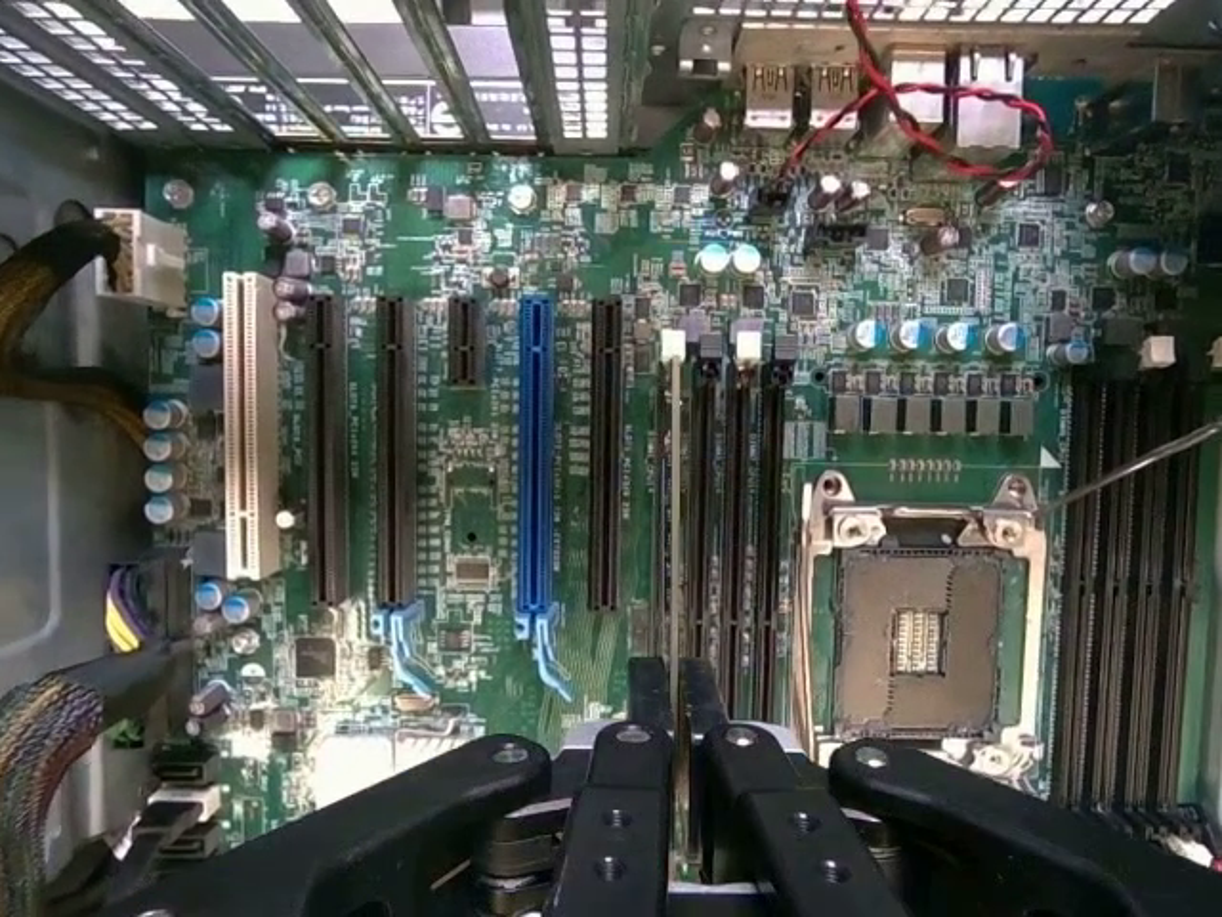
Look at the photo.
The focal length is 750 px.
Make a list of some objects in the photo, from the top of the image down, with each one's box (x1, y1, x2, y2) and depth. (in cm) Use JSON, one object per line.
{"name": "green motherboard", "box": [145, 86, 1218, 842], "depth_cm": 21.3}
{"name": "black cable bundle", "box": [0, 220, 143, 443], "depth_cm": 15.5}

